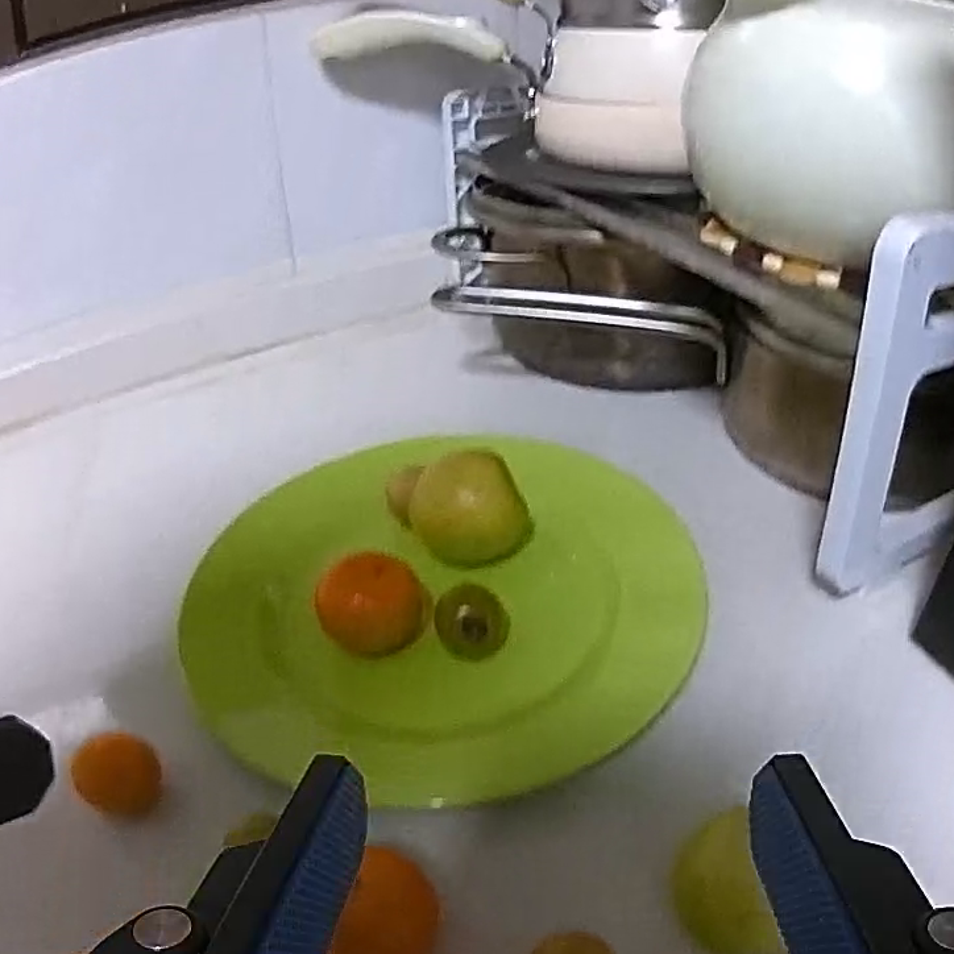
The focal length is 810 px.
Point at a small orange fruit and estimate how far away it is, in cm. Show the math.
Location: (373, 604)
Edge pixels: (322, 628), (418, 579)
Span in pixels = √((418 - 322)² + (628 - 579)²) = 108 px
True span ≈ 4.2 cm
Depth = focal length × true span / span in pixels = 810 × 4.2 / 108 = 31.5 cm
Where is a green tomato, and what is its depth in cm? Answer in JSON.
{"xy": [717, 890], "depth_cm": 20.6}
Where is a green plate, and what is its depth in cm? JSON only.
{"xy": [608, 580], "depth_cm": 34.2}
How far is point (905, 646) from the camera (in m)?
0.32
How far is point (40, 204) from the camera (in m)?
0.42
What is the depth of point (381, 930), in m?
0.20
